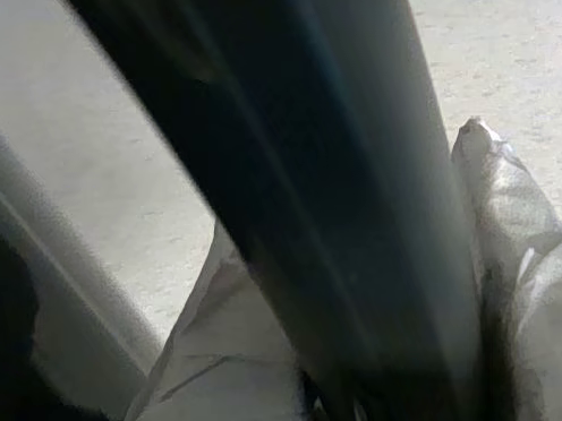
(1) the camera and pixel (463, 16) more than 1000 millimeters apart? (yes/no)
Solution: no
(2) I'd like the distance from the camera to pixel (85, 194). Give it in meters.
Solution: 0.455 meters
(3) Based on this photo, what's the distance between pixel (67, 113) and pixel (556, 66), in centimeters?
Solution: 32.9 centimeters
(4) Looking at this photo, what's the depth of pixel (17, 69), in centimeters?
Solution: 53.0 centimeters
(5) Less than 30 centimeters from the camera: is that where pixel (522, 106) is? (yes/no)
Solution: no
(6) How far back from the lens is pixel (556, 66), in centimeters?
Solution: 47.1 centimeters
